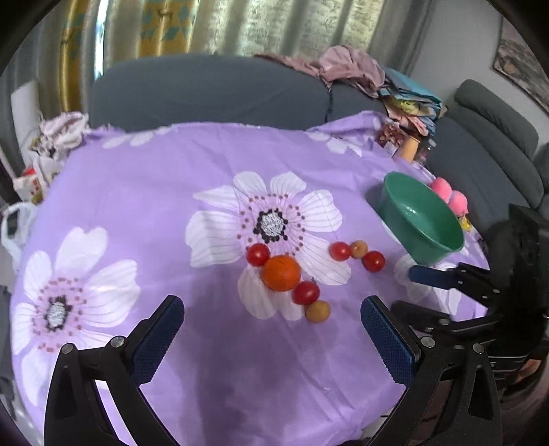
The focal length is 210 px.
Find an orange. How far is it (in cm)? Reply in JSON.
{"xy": [280, 273], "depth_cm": 21.8}
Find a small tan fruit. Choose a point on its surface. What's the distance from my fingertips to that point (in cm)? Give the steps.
Where the fingertips would meet: at (273, 290), depth ~ 13.1 cm
Small tan fruit: at (317, 311), depth ~ 20.8 cm
Ahead = object depth - fingertip depth = 20.8 - 13.1 = 7.7 cm
Right of the fingertips ~ 4.7 cm
Down from the fingertips ~ 4.5 cm
Distance = sqrt(ahead**2 + right**2 + down**2) = sqrt(7.7**2 + 4.7**2 + 4.5**2) = 10.1 cm
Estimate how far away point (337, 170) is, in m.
0.433
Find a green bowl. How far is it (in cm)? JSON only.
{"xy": [422, 220], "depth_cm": 39.5}
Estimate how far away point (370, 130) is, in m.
0.655
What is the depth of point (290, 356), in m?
0.177
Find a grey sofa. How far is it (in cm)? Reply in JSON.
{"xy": [206, 93], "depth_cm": 46.1}
